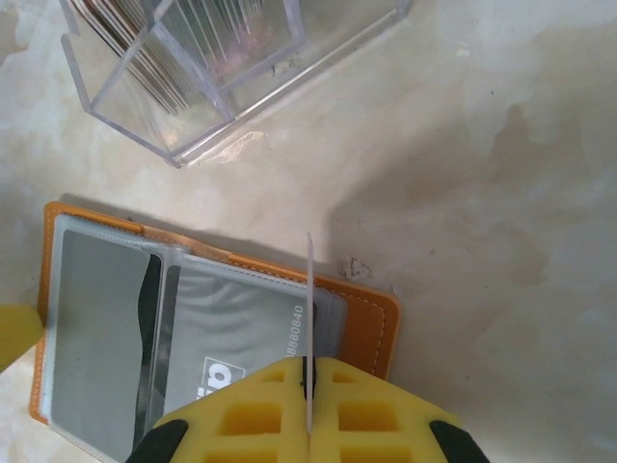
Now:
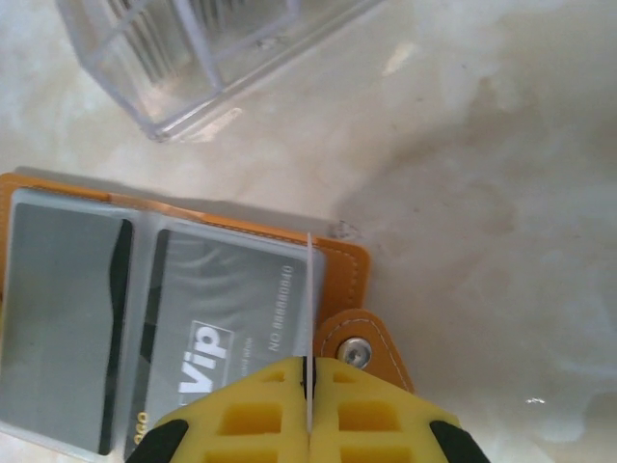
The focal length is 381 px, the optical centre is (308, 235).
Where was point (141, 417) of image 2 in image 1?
hidden
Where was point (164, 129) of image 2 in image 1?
[181, 156]
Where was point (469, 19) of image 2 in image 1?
[499, 37]
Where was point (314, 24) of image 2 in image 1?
[328, 45]
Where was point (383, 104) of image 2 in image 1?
[399, 134]
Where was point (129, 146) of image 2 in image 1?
[151, 170]
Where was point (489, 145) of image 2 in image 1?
[518, 183]
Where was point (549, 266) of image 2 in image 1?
[585, 326]
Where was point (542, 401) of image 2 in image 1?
out of view
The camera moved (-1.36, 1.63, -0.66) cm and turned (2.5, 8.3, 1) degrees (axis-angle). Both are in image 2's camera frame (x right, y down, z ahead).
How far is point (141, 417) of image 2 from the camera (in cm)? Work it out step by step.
Match in image 1: hidden, so can't triangulate
Depth ≈ 13.2 cm
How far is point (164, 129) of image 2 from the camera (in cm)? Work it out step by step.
Match in image 1: (181, 156)
Lens distortion: small
Corrected for the turn = (181, 156) rotated by (-2.5, -8.3, -1) degrees = (116, 172)
Disparity in x = 116 - 164 = -48 px
Pixels from centre = 116 - 308 = -192 px
Depth = (focal length · move right - pixels from centre · move ahead) / disparity = (381 · (-1.36) - (-192) · (-0.66)) / (-48) = (-518.16 - 126.72) / (-48) = -644.88 / (-48) = 13.4 cm
